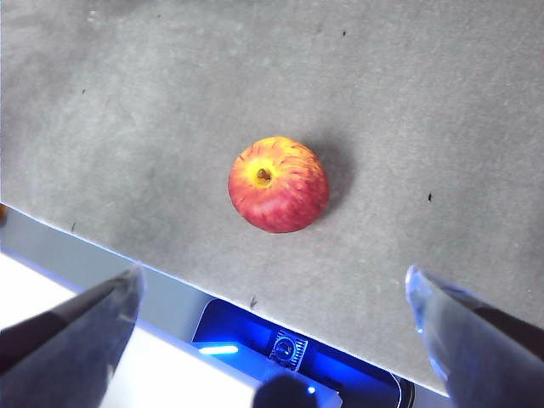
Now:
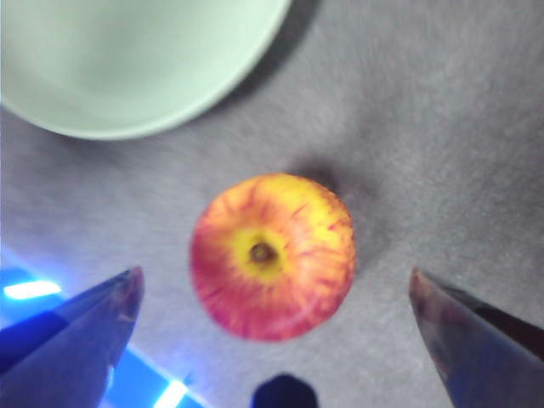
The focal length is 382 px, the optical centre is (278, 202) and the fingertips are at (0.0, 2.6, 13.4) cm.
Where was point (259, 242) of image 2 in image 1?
[261, 169]
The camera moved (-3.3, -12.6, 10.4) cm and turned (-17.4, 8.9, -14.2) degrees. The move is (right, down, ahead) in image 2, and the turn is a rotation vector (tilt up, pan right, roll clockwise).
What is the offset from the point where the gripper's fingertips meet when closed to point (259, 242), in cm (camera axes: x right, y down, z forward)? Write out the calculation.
Match in image 1: (261, 169)
Lens distortion: small
Without the rotation = (261, 169) rotated by (17.4, -8.9, 14.2) degrees = (222, 33)
Parallax in y = 33 - 242 = -209 px
Pixels from centre = 33 - 202 = -169 px
Depth = (focal length * move down - pixels from centre * move ahead) / parallax = (382 * (-12.6) - (-169) * 10.4) / (-209) = (-4813.2 - (-1757.6)) / (-209) = -3055.6 / (-209) = 14.6 cm
Right of the camera = (x - centre x) * depth / focal length = (259 - 278) * 14.6 / 382 = -0.7 cm
Down from the camera = (y - centre y) * depth / focal length = (242 - 202) * 14.6 / 382 = 1.5 cm
Offset = (right, down, depth) - fingertips = (-0.7, 1.5, 14.6) - (0.0, 2.6, 13.4) = (-0.7, -1.1, 1.2) cm
Between the fingers? no
